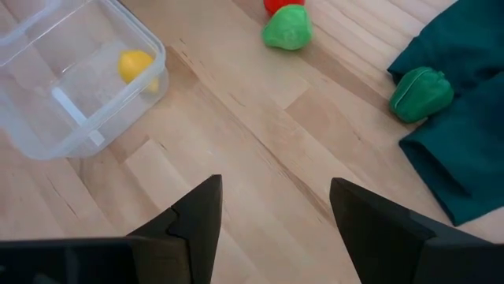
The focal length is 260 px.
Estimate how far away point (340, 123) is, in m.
0.292
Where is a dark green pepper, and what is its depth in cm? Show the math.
Position in the image: (422, 95)
Edge pixels: (408, 73), (429, 114)
Size in pixels = sqrt((429 - 408)^2 + (114 - 73)^2) = 46 px
Actual size ≈ 4.7 cm
Depth = focal length * actual size / size in pixels = 260 * 4.7 / 46 = 26.6 cm
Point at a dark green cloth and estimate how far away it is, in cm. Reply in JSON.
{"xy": [453, 147], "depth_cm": 24.3}
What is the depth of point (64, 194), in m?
0.297
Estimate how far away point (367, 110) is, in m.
0.294
